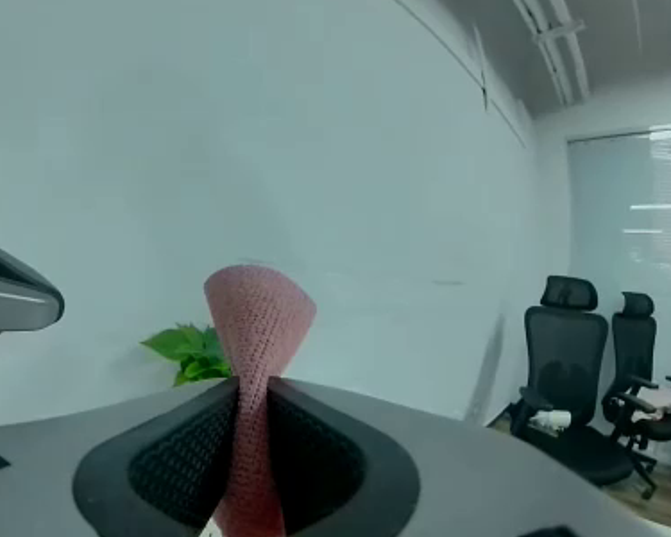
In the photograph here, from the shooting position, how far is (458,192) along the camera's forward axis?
1129 millimetres

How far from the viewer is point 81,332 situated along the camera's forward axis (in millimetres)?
340

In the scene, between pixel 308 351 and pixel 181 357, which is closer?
pixel 181 357

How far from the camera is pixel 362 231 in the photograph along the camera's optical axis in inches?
29.85

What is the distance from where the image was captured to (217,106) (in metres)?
0.461

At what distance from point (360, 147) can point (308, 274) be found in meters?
0.390

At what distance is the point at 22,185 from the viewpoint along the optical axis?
0.805 ft

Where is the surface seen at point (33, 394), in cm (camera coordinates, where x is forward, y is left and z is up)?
(27.7, 52.0, -25.5)

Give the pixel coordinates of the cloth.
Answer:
[253, 376]

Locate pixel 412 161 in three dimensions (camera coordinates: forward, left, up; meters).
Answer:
(0.895, -0.272, 0.354)

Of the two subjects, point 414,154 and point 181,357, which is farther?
point 414,154

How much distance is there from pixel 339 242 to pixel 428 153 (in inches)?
21.79

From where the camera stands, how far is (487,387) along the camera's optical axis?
1702 mm

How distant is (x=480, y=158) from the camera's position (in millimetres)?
1286

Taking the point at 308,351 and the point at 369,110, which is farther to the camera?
the point at 369,110

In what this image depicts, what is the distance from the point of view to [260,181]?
0.544 meters

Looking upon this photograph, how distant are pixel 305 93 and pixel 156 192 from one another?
1.444 feet

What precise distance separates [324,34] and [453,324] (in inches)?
46.87
